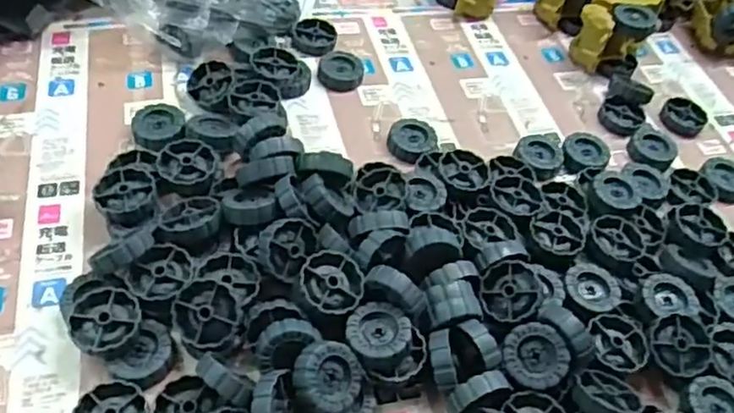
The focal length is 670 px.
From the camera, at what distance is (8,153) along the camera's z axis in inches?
19.11

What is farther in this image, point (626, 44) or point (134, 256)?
point (626, 44)

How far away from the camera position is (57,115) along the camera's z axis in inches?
20.18

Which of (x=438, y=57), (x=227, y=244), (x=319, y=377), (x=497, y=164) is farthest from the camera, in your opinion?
(x=438, y=57)

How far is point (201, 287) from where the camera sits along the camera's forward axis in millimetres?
389

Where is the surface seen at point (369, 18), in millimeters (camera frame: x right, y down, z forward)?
(3, -179, 639)

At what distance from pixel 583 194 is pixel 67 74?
0.421m

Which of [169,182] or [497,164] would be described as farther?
[497,164]

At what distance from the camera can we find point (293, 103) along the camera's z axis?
0.551 m

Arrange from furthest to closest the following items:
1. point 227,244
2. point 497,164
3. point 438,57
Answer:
point 438,57, point 497,164, point 227,244

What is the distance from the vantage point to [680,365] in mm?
418

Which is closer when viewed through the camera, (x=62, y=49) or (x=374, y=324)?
(x=374, y=324)

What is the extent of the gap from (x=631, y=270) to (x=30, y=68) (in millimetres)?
490

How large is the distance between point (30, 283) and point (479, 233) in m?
0.293

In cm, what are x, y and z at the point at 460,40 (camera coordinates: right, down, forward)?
(8.9, -15.8, 63.8)

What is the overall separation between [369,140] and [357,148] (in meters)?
0.014

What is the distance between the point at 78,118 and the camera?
512 millimetres

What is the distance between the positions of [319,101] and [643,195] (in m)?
0.267

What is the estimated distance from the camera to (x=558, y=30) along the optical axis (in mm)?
665

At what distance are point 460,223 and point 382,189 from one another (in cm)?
5.9

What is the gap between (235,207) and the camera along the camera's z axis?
42.9 centimetres

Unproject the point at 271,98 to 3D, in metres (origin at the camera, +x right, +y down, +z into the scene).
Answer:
(-0.074, -0.083, 0.516)

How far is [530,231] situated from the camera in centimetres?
47.2
